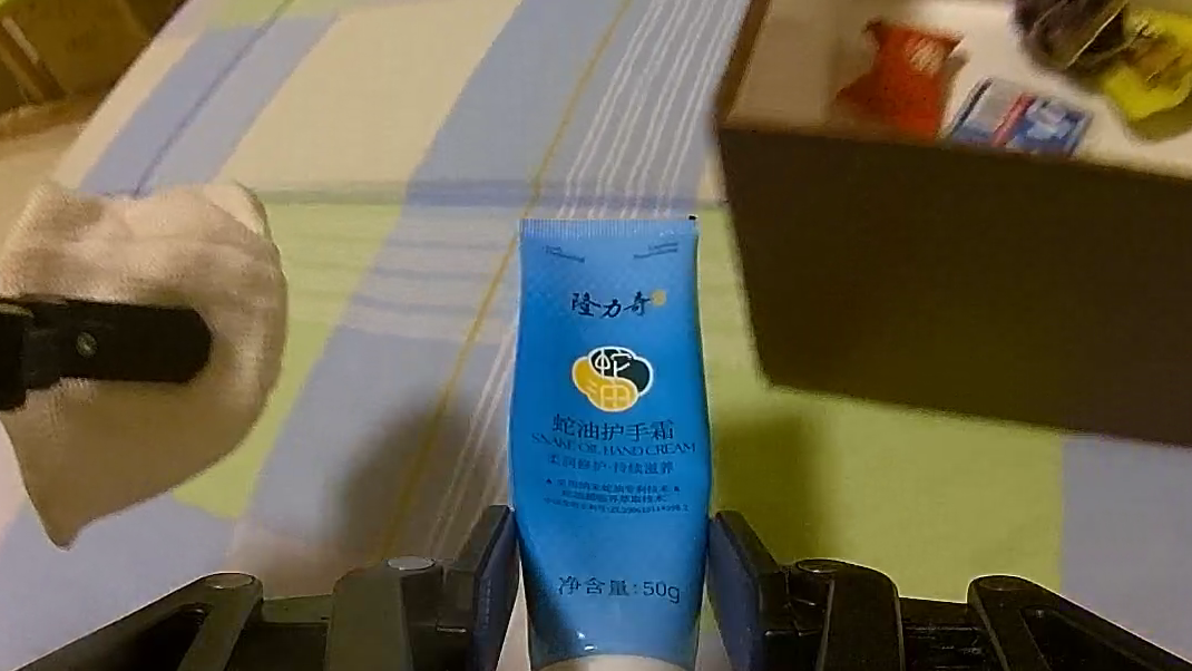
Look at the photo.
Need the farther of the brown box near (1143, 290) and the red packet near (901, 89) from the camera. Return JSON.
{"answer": "red packet"}
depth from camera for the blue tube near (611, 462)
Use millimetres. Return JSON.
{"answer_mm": 149}
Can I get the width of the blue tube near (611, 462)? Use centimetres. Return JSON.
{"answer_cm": 3.7}
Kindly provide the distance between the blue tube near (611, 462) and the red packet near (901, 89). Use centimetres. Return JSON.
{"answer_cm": 25.6}
